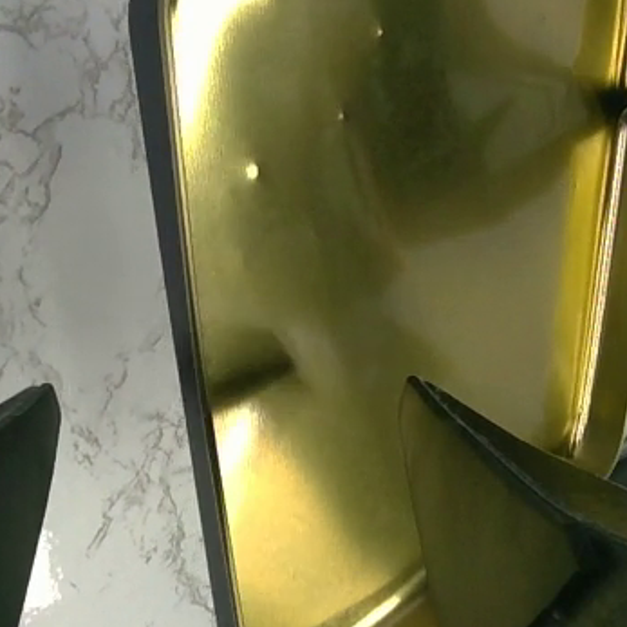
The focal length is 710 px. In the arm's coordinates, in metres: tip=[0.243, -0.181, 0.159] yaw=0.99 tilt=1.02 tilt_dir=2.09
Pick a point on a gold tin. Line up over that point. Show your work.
Gold tin: pixel (405, 185)
Where the gripper would land: (224, 401)
Gap right in the picture ~ 0.043 m
Gap up in the picture ~ 0.047 m
Picture right, in the arm's axes = (cos(yaw), sin(yaw)) = (cos(0.99), sin(0.99)) = (0.549, 0.836)
Picture up, in the arm's axes = (-sin(yaw), cos(yaw)) = (-0.836, 0.549)
Move = gap right * picture right + gap up * picture up = 0.043 * (0.549, 0.836) + 0.047 * (-0.836, 0.549) = (-0.016, 0.062) m
Target = tip + move = (0.243, -0.181) + (-0.016, 0.062) = (0.227, -0.119) m
Length of the move = sqrt((-0.016)**2 + 0.062**2) = 0.064 m
Lined up to begin with (within 0.02 m)? 0.064 >= 0.02, so no
